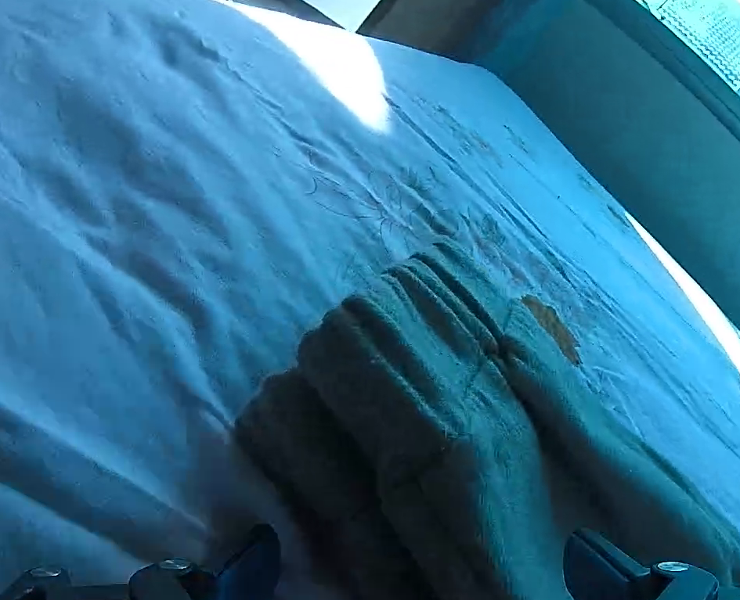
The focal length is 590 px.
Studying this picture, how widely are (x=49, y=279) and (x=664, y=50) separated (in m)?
1.806

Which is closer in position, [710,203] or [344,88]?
[344,88]

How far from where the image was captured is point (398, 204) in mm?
371

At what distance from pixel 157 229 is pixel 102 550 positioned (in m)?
0.126

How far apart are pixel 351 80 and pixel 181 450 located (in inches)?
16.89

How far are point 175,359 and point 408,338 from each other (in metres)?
0.071

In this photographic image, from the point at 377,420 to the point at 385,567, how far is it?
0.036 metres

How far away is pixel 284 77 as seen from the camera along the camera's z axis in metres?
0.407

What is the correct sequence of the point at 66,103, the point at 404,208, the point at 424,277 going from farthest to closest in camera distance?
the point at 404,208
the point at 66,103
the point at 424,277

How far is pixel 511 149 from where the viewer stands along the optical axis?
748 millimetres

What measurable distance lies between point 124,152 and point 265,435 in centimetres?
14.6

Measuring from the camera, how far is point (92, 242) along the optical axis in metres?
0.181

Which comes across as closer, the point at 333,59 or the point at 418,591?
the point at 418,591

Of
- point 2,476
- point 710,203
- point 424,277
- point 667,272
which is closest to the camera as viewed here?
point 2,476

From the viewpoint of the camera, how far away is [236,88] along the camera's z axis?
33.9 cm

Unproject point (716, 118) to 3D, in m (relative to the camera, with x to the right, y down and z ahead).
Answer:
(0.999, -0.584, 1.465)

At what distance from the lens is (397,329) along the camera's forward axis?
14.0cm

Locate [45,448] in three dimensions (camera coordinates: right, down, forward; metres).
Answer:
(-0.075, 0.031, 0.117)

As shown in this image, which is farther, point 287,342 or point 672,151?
point 672,151

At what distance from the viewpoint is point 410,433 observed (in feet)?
0.408

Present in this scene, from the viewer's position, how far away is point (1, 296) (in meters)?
0.138

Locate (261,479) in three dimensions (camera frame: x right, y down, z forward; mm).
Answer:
(-30, 47, 149)

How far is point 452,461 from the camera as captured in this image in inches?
4.81
